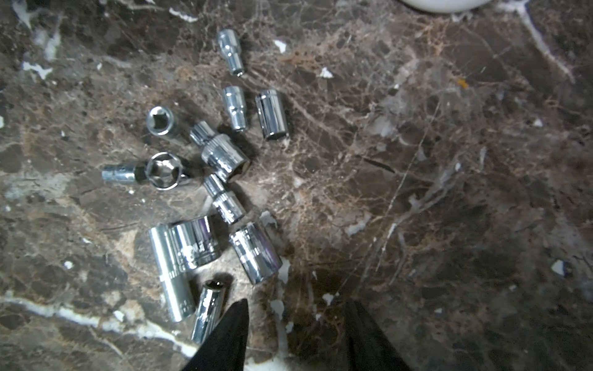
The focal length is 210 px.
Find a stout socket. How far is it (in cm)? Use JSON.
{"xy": [255, 253], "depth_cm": 9.5}
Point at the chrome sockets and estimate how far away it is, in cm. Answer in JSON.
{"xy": [224, 157], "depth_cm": 9.7}
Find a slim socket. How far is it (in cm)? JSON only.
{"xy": [206, 311], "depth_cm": 10.1}
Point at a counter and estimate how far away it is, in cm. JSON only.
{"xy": [449, 193], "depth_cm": 10.6}
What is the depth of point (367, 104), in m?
0.110
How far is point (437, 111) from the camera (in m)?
0.107
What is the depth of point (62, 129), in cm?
11.8
